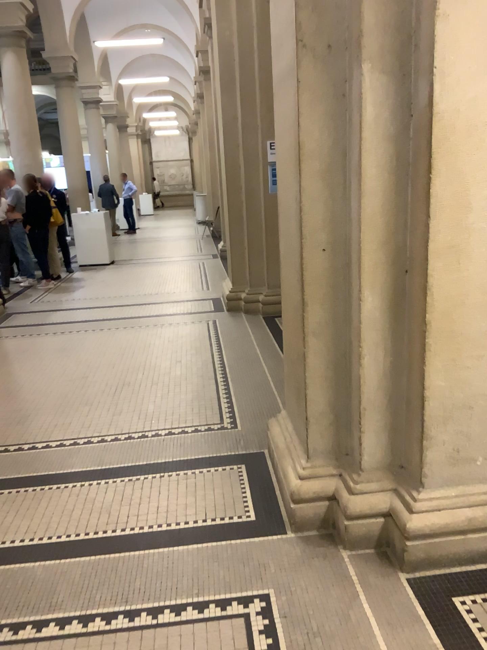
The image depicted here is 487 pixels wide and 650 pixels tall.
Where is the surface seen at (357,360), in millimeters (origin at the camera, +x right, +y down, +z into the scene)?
(451, 149, 2162)

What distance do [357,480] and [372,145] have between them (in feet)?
4.30

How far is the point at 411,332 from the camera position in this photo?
6.57 ft

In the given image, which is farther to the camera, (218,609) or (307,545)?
(307,545)

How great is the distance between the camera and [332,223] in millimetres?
2111

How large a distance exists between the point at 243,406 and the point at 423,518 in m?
1.71

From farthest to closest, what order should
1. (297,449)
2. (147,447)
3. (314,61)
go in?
1. (147,447)
2. (297,449)
3. (314,61)

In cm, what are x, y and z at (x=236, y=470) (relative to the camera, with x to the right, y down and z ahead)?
(-4, 76, 283)

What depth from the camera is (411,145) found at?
185 cm

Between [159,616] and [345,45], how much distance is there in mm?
2114

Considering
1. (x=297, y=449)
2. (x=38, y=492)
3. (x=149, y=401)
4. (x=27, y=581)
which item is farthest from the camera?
(x=149, y=401)

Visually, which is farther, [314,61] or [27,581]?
[27,581]

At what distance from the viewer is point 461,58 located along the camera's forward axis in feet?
5.57

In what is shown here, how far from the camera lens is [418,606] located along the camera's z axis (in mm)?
1881

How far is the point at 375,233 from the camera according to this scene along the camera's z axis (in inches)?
77.0

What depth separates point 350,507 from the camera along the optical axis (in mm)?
2178

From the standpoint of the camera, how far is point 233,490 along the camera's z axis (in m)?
2.63

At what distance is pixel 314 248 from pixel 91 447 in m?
1.90

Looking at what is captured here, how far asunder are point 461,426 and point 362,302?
592 mm

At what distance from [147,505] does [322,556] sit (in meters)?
0.87

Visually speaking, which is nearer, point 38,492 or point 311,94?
point 311,94

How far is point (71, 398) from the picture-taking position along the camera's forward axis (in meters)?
3.93

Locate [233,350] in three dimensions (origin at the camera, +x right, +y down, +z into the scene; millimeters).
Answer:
(-98, 240, 4770)
